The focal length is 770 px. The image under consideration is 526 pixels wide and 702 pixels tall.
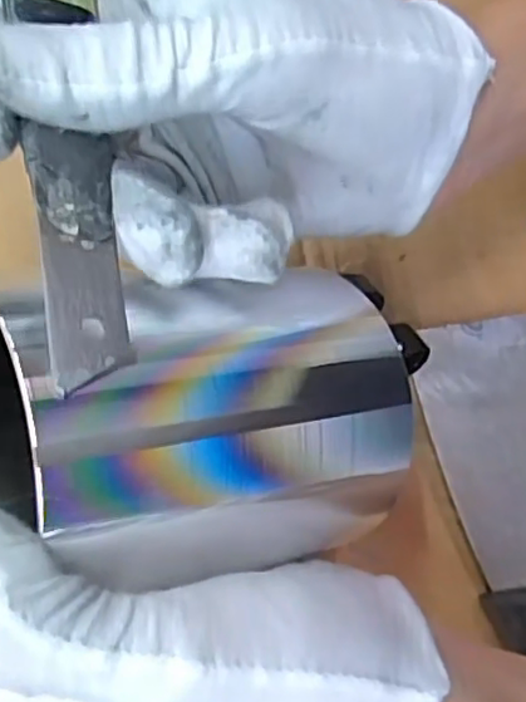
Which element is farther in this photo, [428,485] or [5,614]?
[428,485]

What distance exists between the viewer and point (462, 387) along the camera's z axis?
27.7cm

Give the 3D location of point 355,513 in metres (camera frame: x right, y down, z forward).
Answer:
(0.026, 0.045, 0.219)

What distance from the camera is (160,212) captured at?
0.167 meters

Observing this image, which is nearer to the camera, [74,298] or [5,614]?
[5,614]

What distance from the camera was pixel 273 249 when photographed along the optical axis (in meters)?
0.182

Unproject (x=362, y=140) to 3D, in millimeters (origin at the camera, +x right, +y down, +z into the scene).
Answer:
(24, -51, 189)

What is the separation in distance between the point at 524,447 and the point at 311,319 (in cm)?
10.4

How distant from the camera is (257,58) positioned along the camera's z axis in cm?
16.8

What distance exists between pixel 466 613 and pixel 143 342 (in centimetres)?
15.7

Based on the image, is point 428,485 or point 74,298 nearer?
point 74,298

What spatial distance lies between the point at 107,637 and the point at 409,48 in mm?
147

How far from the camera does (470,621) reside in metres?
0.269

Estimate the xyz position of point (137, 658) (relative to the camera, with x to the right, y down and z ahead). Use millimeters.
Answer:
(-23, 57, 142)

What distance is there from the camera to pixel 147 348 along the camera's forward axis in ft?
0.616

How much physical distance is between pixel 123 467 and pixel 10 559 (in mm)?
44

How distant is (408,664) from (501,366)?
134 mm

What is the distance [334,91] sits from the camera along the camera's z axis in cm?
17.8

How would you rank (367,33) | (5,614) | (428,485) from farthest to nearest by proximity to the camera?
(428,485) > (367,33) > (5,614)

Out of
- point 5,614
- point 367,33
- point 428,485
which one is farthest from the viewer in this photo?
point 428,485

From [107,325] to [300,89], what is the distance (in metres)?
0.069

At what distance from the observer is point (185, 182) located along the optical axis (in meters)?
0.212

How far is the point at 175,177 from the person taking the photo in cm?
21.0
